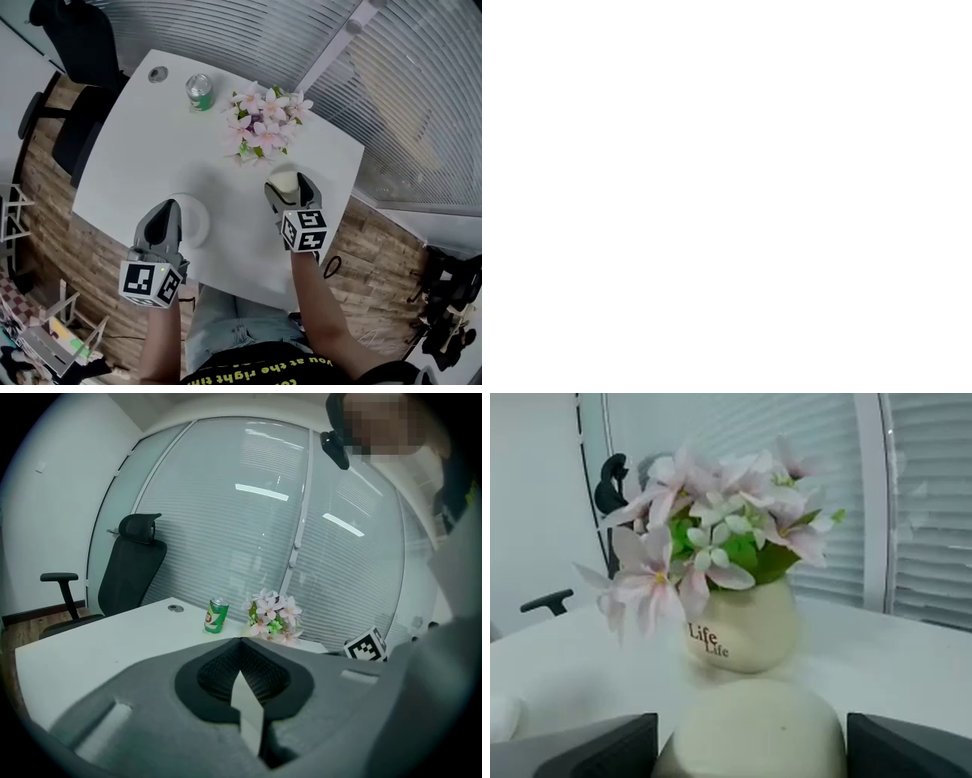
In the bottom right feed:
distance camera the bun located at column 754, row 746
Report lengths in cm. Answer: 6.1
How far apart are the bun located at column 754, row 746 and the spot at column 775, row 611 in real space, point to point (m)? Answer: 0.142
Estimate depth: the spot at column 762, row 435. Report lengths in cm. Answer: 39.9
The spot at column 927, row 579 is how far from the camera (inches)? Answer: 10.2
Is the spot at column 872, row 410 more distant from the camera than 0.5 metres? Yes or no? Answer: No.
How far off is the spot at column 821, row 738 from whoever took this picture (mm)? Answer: 64
